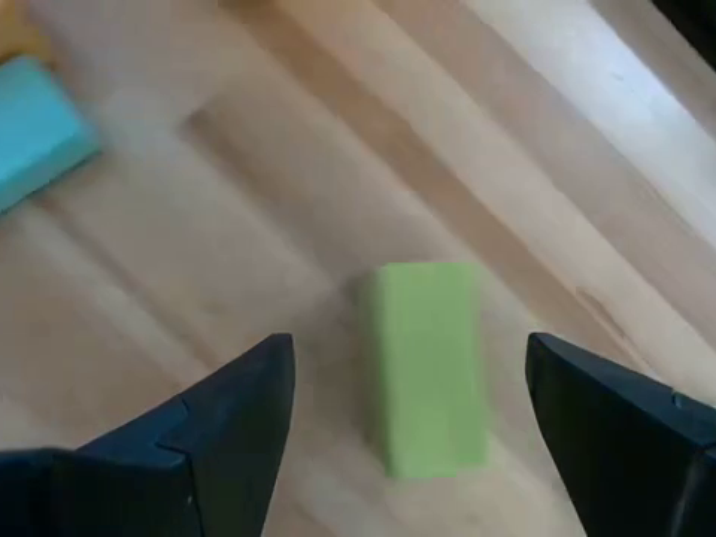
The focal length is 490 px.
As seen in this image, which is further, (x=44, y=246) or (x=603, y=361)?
(x=44, y=246)

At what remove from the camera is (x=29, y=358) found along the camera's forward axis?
145mm

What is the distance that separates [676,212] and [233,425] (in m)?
0.201

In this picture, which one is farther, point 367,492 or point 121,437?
point 367,492

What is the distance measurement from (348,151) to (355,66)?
0.032 meters

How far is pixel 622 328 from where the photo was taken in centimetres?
18.6

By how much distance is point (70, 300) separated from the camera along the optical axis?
149 millimetres

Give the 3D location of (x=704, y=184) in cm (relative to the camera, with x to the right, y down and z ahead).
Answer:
(14.8, -3.6, 20.1)

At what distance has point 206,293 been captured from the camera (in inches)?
6.20

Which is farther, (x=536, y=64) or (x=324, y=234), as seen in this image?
(x=536, y=64)

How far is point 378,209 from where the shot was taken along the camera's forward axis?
0.564ft

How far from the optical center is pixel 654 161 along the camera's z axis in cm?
19.7

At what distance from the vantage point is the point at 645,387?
76 millimetres

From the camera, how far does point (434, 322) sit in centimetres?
13.9

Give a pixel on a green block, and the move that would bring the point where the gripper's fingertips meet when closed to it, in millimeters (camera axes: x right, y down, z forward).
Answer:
[428, 367], offset (7, 9, 29)

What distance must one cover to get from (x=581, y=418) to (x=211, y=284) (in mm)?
116

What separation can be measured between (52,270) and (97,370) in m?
0.033

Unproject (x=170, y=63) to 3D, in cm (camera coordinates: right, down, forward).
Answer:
(-6.3, -6.9, 16.3)
